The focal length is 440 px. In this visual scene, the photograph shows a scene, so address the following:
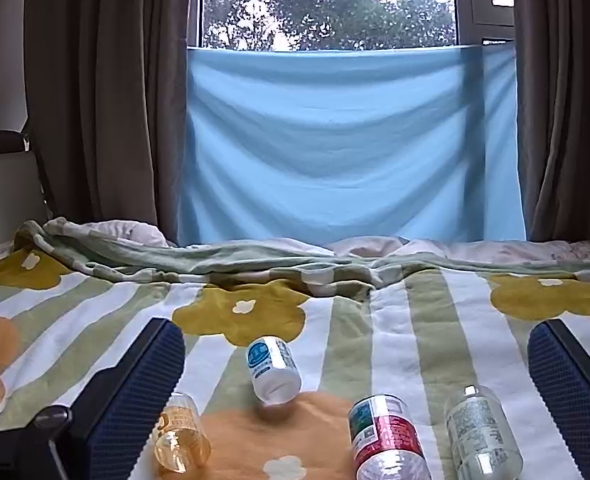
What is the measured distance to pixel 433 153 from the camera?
1.27 meters

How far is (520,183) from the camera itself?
1158 mm

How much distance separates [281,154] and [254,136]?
0.10 meters

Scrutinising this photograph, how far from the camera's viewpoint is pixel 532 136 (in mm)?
1060

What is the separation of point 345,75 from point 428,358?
942 mm

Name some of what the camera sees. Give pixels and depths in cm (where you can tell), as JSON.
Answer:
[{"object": "blue label", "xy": [259, 353], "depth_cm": 55.1}, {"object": "blue cloth", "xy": [352, 145], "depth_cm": 129.0}, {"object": "clear bottle", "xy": [482, 438]}, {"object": "red-and-white labelled clear container", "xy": [388, 451]}, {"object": "small orange see-through cup", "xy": [182, 444]}]

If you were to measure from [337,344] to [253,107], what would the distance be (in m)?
0.88

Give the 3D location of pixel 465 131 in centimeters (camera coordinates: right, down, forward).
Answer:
(51.6, -33.0, 123.6)

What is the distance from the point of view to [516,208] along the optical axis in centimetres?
122.8

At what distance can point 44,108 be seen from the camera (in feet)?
3.95

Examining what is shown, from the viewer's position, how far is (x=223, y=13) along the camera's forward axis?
1297 mm

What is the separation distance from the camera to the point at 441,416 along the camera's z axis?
468mm

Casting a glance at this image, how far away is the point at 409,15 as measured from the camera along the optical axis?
4.016 ft

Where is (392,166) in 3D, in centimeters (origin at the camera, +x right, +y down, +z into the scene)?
(29.4, -22.3, 128.9)

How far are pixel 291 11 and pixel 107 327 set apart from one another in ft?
3.58

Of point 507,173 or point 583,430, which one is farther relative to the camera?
point 507,173

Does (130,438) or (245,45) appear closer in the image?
(130,438)

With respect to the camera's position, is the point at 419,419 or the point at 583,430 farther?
the point at 419,419
